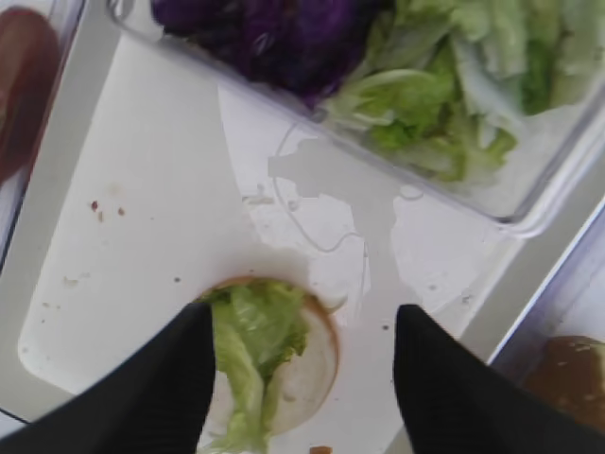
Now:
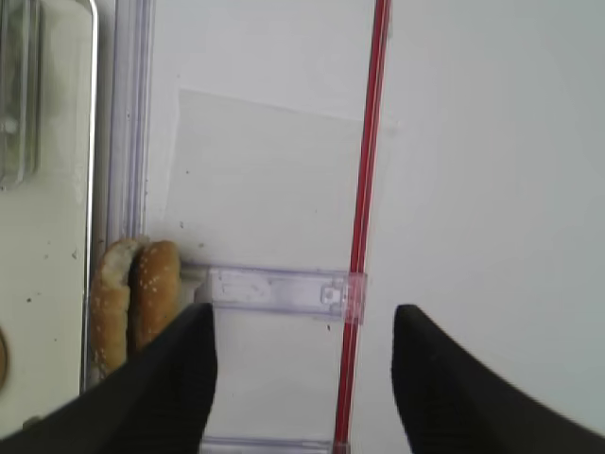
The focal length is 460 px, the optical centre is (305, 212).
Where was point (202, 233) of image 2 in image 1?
out of view
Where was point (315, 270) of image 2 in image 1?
out of view
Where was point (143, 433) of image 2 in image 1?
on the gripper
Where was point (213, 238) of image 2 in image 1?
out of view
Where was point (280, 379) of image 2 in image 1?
out of view
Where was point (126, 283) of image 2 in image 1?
out of view
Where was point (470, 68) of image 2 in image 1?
out of view
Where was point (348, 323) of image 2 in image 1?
out of view
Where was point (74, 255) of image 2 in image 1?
[468, 299]
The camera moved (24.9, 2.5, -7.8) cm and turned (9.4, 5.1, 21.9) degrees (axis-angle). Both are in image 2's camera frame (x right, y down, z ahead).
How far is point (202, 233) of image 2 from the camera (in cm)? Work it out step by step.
Same point in image 1: out of view, so can't triangulate
Depth ~ 33.4 cm
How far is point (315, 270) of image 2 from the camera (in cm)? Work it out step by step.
Same point in image 1: out of view, so can't triangulate
Depth ~ 34.2 cm
